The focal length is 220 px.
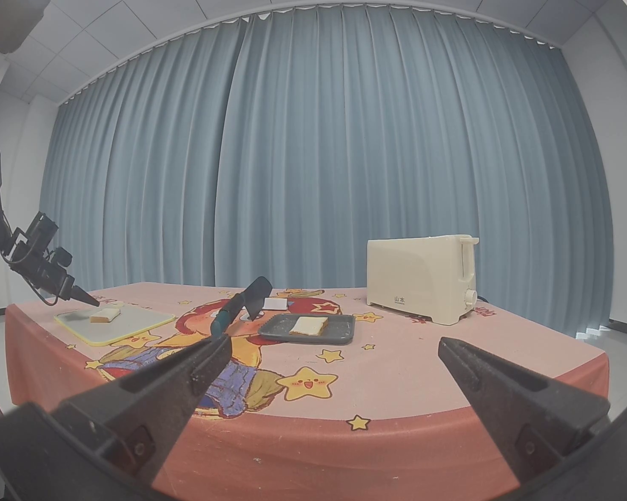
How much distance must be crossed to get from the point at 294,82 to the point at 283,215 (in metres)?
0.914

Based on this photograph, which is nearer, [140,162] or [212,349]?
[212,349]

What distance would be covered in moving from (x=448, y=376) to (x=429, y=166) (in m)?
1.256

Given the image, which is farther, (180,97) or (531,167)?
(180,97)

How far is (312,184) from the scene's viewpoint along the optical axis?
1233 millimetres

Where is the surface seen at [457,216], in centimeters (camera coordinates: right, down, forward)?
(84.5, -18.8, 113.4)

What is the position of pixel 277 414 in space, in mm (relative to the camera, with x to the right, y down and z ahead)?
(-35, 150, 179)

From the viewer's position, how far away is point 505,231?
1.082 metres

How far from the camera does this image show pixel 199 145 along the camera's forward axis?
132.6 cm

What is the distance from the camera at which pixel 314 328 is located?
36.3 centimetres

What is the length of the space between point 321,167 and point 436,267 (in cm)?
102.2

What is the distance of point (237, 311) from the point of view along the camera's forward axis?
38.2 cm

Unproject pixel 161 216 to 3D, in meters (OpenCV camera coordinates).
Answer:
(-1.049, -0.212, 1.374)

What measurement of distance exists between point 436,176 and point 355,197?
0.505 metres

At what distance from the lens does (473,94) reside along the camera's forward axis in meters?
1.069

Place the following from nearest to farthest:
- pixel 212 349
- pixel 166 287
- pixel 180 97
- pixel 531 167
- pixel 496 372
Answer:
pixel 496 372
pixel 212 349
pixel 166 287
pixel 531 167
pixel 180 97

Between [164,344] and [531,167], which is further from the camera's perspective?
[531,167]

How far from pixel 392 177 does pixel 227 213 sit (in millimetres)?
998

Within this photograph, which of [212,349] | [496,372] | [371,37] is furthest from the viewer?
[371,37]

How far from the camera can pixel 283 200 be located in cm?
124.9

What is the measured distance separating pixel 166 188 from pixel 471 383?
1.762 metres

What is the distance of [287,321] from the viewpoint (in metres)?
0.420

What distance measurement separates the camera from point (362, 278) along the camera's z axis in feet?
3.978
